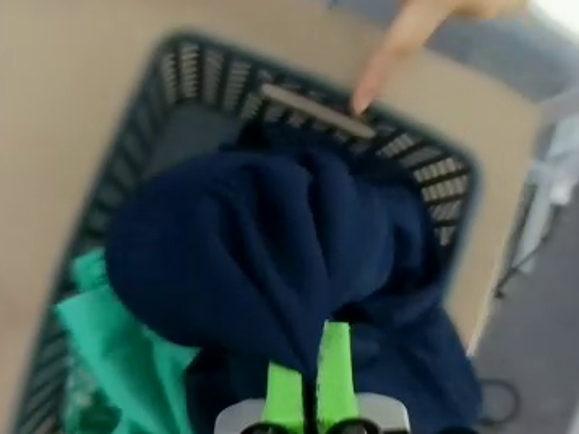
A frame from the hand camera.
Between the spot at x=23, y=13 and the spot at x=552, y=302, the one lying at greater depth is the spot at x=552, y=302.
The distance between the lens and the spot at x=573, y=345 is 150.2 cm.
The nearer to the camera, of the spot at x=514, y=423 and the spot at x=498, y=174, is the spot at x=498, y=174.
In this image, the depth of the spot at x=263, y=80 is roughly 37.0 cm.
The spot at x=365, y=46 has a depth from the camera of 48.5 cm.
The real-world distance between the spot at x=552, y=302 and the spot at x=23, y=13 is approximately 147.7 cm.
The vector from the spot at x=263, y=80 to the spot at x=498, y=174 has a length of 24.7 cm.
